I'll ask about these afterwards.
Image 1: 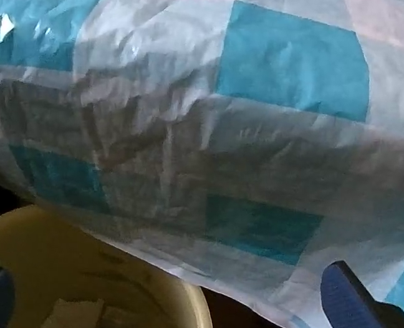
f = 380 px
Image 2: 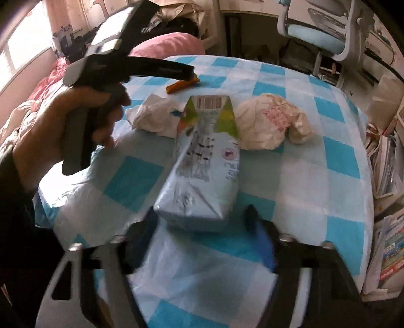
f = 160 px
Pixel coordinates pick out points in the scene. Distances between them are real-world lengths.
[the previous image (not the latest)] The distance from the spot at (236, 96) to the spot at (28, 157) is 12.5 cm.
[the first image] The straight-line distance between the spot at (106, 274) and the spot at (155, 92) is 29.1 cm.
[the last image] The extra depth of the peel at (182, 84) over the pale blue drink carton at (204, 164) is 13.0 cm.
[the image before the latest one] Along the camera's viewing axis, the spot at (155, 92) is 13.8 cm out.
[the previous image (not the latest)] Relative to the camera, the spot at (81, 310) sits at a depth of 42.1 cm.
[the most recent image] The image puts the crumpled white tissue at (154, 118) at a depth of 18.4 cm.
